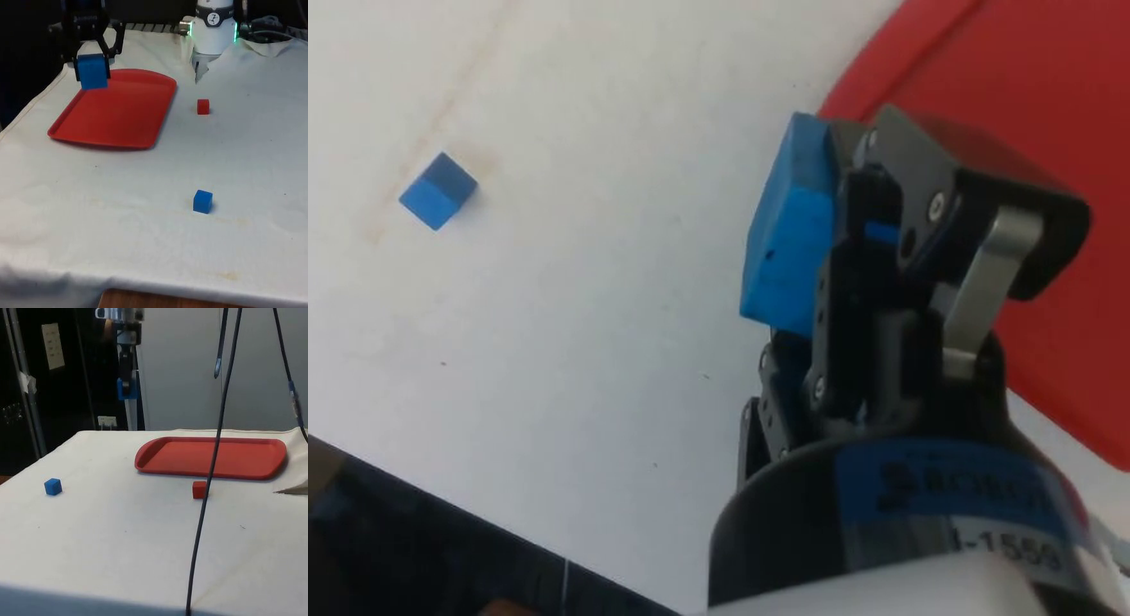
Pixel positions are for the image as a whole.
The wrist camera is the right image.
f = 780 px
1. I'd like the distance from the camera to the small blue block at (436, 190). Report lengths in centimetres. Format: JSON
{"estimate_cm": 46.4}
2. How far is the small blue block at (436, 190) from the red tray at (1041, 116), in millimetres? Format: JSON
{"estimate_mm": 342}
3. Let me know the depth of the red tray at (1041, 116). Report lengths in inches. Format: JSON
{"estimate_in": 16.5}
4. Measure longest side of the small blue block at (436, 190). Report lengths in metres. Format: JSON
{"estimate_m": 0.040}
